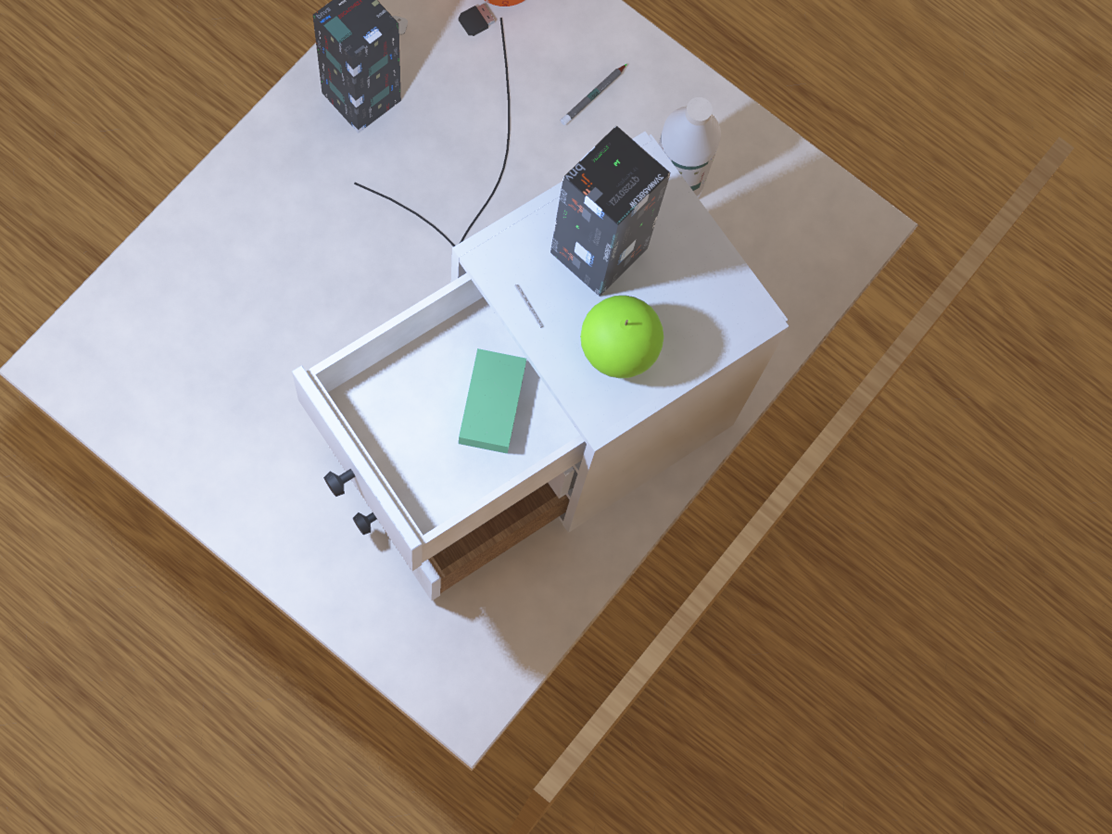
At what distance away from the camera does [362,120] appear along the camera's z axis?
236.0 centimetres

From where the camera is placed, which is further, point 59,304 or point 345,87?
point 59,304

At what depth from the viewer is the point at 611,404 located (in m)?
1.918

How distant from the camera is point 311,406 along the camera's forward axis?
6.365 ft

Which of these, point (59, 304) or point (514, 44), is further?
point (59, 304)

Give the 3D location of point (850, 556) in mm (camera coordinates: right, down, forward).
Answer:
(459, 218, 2963)

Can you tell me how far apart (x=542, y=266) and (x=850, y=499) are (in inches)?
46.20

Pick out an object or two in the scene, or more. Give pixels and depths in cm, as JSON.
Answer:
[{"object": "pen", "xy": [592, 94], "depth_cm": 240.9}, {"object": "bottle", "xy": [691, 141], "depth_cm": 222.3}]

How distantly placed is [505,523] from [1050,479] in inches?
45.32

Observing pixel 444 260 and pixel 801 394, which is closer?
pixel 444 260

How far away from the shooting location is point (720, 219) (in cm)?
238.3

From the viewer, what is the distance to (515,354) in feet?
6.721

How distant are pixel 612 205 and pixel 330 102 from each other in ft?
2.418

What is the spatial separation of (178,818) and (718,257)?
1325mm

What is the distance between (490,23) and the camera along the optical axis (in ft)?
7.979

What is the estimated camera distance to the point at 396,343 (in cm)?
201.8

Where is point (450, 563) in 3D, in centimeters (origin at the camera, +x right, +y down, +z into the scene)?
(-12.3, 17.2, 222.2)

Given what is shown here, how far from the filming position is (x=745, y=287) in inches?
77.29
